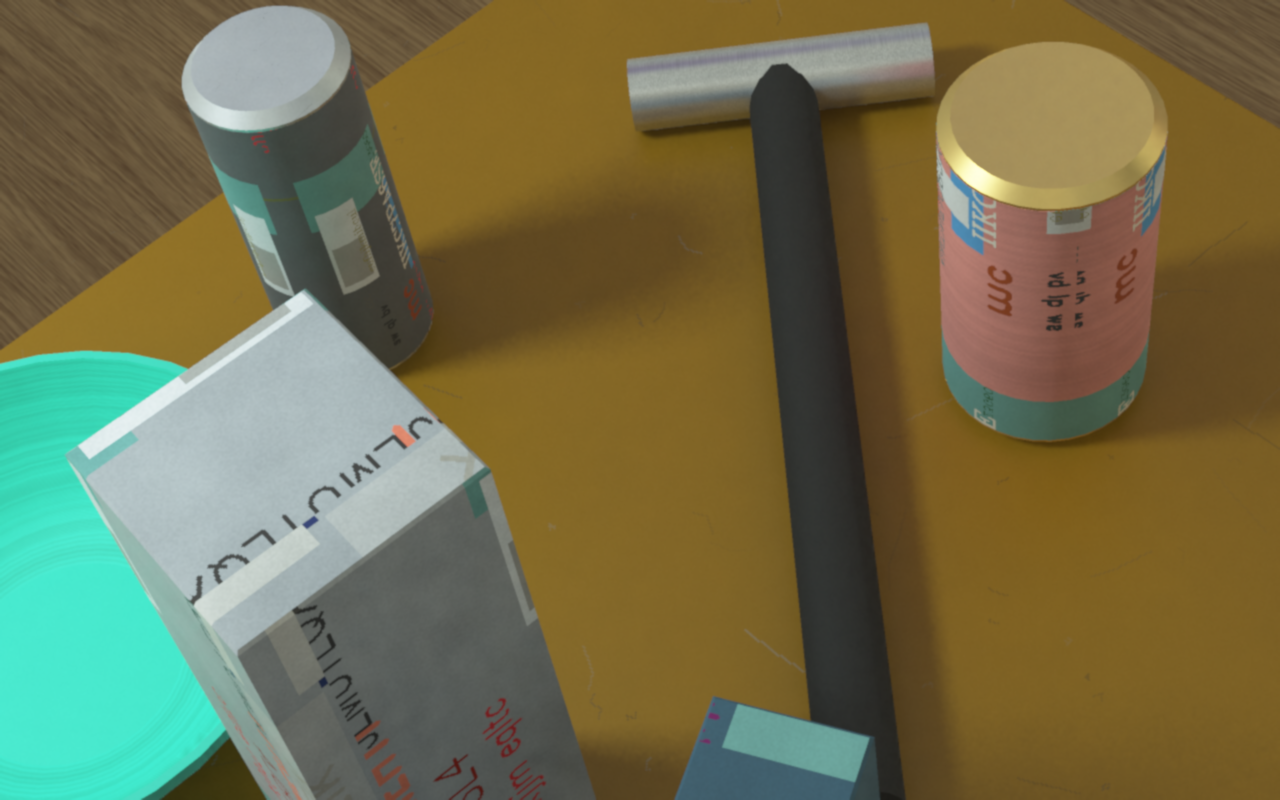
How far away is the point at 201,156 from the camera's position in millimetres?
2180

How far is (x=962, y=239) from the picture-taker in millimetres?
653

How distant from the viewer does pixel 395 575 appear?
469 mm

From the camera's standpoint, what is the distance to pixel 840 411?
70.5 cm

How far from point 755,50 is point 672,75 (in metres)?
0.032

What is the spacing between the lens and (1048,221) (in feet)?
2.051

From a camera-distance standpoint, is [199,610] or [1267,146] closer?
[199,610]

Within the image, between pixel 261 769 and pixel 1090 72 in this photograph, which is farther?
pixel 1090 72

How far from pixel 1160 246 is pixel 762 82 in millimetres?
153

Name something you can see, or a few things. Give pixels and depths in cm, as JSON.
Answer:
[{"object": "can", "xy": [1048, 237], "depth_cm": 63.1}]

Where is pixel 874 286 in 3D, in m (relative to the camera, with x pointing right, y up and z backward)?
(0.081, 0.039, -0.763)

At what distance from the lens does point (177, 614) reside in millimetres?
499

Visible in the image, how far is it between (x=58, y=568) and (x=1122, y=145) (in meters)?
0.369

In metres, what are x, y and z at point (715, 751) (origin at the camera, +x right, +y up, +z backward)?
(0.016, -0.075, -0.472)

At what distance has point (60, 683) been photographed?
705mm

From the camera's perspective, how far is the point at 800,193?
2.491 feet

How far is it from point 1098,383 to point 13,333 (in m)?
1.565

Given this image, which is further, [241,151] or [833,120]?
[833,120]
